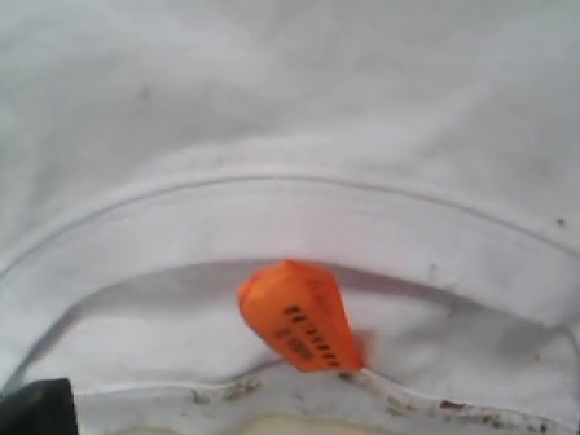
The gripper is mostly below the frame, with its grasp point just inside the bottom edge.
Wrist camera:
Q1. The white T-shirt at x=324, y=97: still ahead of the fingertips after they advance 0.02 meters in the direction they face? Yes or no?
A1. Yes.

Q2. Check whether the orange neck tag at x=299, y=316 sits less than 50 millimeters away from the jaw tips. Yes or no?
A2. Yes.

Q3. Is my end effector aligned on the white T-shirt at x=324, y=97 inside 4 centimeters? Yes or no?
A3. No.

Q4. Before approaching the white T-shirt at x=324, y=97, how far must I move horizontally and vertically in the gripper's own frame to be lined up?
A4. Left: 0.001 meters, up: 0.054 meters.

